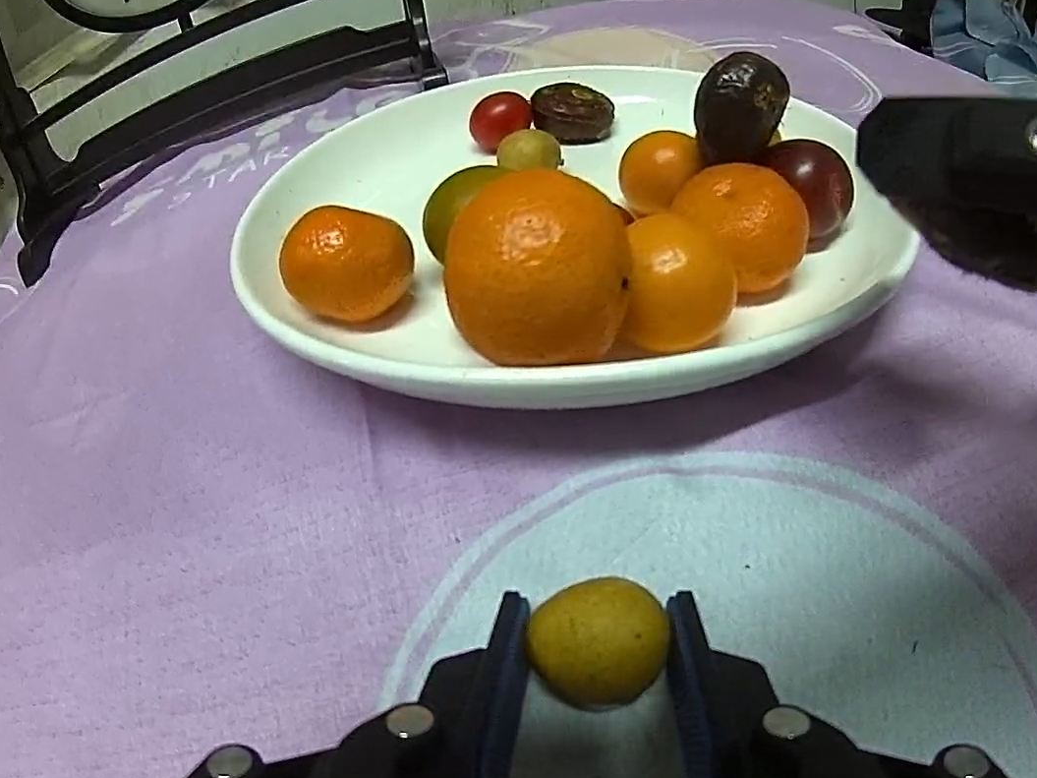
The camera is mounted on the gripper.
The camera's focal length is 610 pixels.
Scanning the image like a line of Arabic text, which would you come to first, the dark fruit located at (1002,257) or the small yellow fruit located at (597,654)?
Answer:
The dark fruit.
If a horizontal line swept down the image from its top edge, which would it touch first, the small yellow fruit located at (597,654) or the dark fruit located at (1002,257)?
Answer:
The dark fruit.
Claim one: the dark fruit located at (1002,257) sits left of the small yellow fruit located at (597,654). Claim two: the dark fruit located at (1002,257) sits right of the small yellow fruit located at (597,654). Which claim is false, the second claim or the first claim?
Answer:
The first claim.
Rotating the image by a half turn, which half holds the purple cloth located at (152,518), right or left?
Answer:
Right.
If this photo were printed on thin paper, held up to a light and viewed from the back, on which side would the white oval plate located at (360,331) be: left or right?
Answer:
Right.
